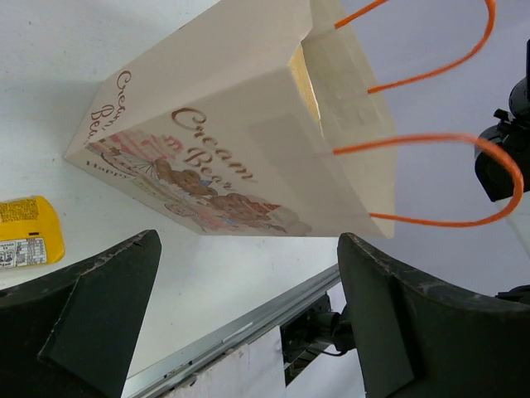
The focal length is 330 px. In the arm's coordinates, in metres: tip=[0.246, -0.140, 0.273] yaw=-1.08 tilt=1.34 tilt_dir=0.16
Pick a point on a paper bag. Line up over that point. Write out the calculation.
Paper bag: at (218, 128)
Going straight down, the gripper lands at: (35, 265)
Error right in the picture: about 0.032 m
Error up in the picture: about 0.088 m
Picture right, in the arm's axes = (cos(yaw), sin(yaw)) = (cos(-1.08), sin(-1.08)) = (0.471, -0.882)
Picture up, in the arm's axes = (-sin(yaw), cos(yaw)) = (0.882, 0.471)
Move = error right * picture right + error up * picture up = 0.032 * (0.471, -0.882) + 0.088 * (0.882, 0.471) = (0.093, 0.013) m
Target = tip + move = (0.246, -0.140) + (0.093, 0.013) = (0.339, -0.127) m
Length of the move = sqrt(0.093^2 + 0.013^2) = 0.094 m
Already lined up (within 0.02 m)? 0.094 >= 0.02, so no
